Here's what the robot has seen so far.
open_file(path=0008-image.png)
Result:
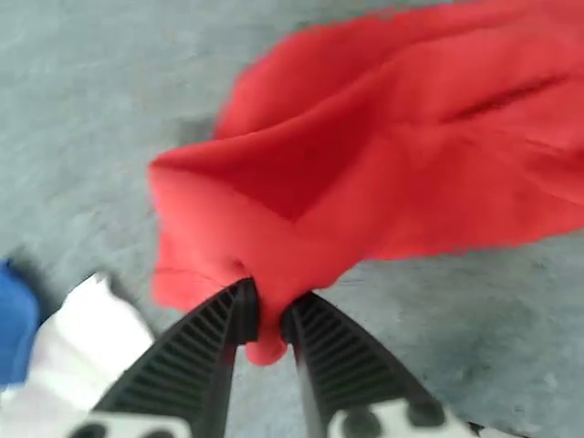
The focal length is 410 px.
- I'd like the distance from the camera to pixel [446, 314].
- 25.3 cm
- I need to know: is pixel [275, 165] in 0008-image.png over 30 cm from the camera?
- Nope
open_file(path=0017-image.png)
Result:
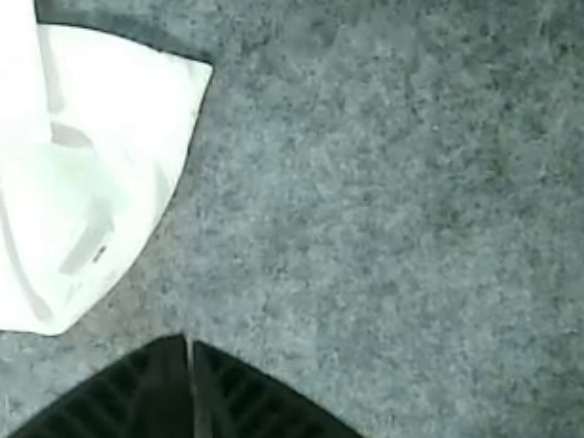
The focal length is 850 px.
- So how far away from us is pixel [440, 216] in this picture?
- 21.8 cm
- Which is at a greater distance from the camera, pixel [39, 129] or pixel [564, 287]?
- Pixel [564, 287]
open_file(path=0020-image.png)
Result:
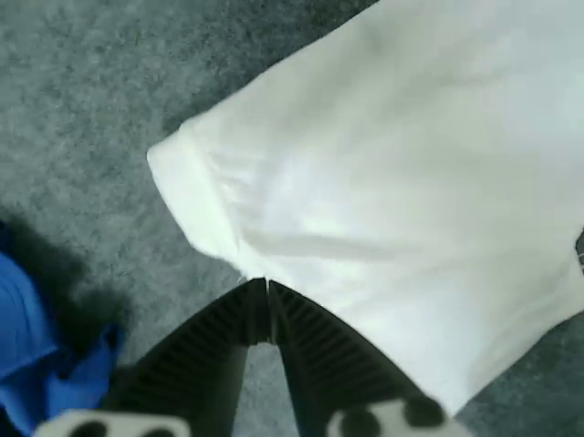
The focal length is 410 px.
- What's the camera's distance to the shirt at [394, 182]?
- 20.7 cm
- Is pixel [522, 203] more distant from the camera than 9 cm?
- Yep
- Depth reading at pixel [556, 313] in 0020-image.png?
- 21.7 cm
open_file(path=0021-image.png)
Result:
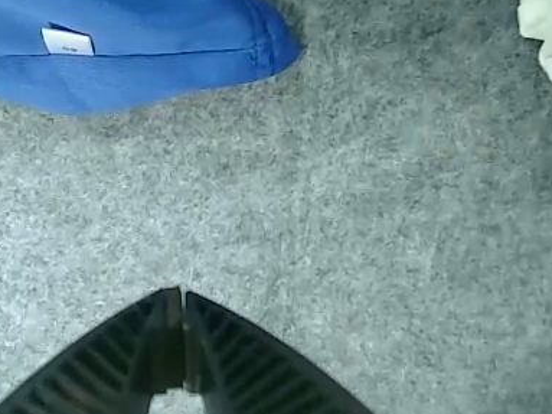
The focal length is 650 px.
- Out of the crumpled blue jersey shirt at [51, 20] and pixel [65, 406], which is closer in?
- Pixel [65, 406]
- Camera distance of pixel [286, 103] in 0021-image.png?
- 22.4 cm
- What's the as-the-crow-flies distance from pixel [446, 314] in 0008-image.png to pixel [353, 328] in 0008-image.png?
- 16.9 cm
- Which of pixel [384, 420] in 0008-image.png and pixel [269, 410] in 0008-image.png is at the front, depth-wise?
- Pixel [384, 420] in 0008-image.png
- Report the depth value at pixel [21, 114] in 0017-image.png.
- 19.3 cm
